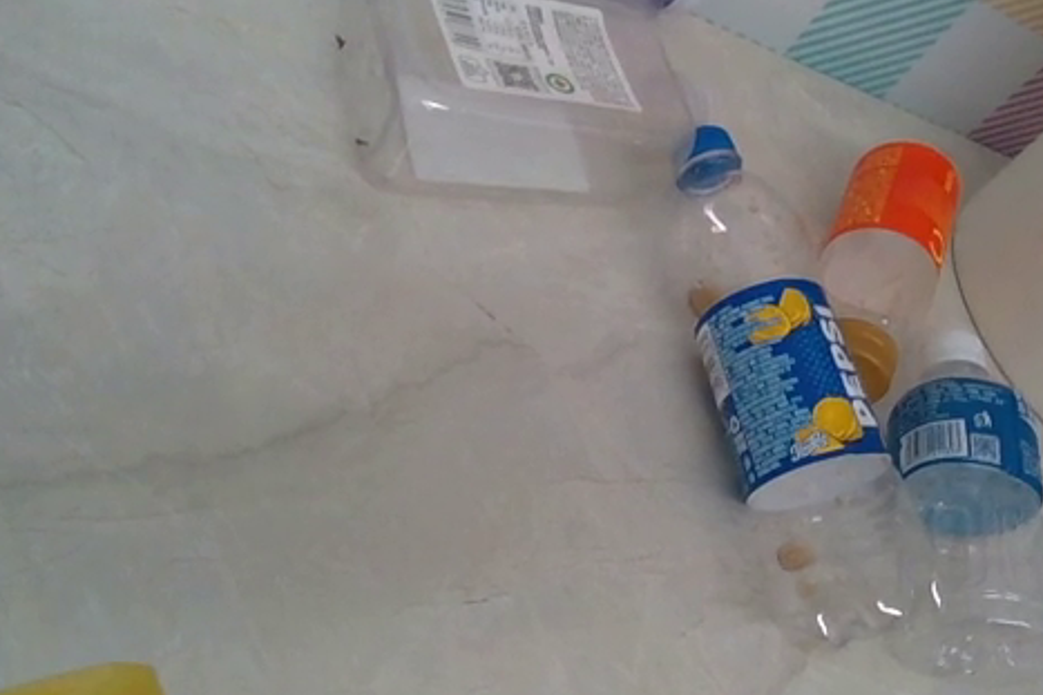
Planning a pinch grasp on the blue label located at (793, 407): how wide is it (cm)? 5.4 centimeters
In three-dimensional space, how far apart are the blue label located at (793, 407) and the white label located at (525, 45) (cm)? 18.0 centimeters
